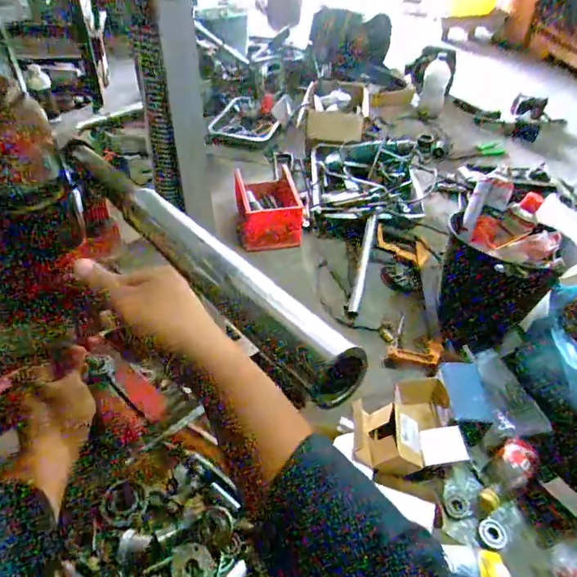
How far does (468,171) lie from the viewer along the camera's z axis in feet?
4.805

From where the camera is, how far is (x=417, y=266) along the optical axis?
3.615ft

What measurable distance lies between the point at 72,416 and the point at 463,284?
2.335ft

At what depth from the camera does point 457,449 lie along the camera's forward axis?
749 millimetres

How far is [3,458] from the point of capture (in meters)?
0.630

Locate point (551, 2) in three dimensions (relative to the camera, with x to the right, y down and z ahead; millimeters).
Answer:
(1278, -1393, 2233)

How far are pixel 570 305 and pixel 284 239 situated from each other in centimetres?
62.1

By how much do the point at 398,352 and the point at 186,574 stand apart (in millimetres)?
529

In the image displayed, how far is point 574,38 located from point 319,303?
220.2 centimetres

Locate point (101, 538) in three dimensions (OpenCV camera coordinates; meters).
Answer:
(-0.258, 0.345, 0.635)

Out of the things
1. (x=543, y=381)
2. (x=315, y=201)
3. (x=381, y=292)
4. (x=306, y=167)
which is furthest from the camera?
(x=306, y=167)

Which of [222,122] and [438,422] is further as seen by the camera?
[222,122]

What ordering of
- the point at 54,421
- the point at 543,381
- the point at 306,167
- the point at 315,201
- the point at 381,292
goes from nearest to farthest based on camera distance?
the point at 54,421, the point at 543,381, the point at 381,292, the point at 315,201, the point at 306,167

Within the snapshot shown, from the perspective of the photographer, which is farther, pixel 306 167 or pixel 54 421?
pixel 306 167

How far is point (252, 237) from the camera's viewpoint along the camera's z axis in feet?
3.652

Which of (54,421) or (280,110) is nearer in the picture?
(54,421)

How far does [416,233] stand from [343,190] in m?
0.238

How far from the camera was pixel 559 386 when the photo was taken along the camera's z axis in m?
0.735

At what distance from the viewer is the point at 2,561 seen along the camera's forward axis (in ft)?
1.892

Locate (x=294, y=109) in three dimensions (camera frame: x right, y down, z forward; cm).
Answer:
(2.1, -61.2, 156.6)

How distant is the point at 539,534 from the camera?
2.230 ft

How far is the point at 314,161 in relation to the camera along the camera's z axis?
133.4 centimetres

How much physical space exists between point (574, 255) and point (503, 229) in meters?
0.129
